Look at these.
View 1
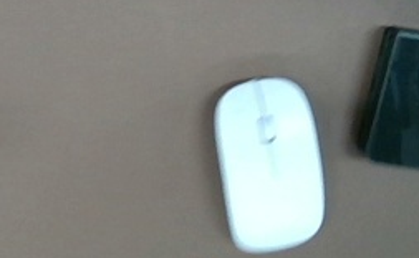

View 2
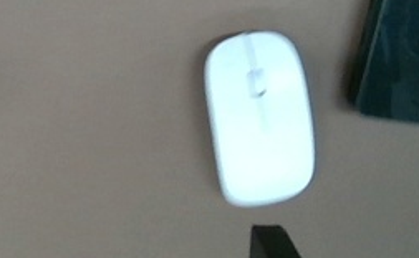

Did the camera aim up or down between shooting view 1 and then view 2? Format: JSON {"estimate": "down"}
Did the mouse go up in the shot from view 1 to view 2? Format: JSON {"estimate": "yes"}
